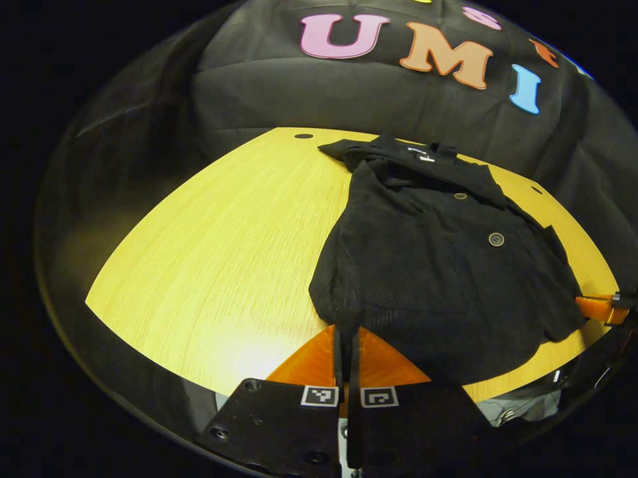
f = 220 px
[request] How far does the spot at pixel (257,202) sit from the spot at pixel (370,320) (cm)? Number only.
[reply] 20
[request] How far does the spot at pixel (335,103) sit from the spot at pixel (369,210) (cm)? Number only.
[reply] 58
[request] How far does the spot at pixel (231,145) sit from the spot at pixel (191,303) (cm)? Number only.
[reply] 76
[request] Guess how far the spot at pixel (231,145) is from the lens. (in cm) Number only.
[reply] 69
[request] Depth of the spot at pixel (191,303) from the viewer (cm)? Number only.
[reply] 14
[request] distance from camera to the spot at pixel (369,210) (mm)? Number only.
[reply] 229
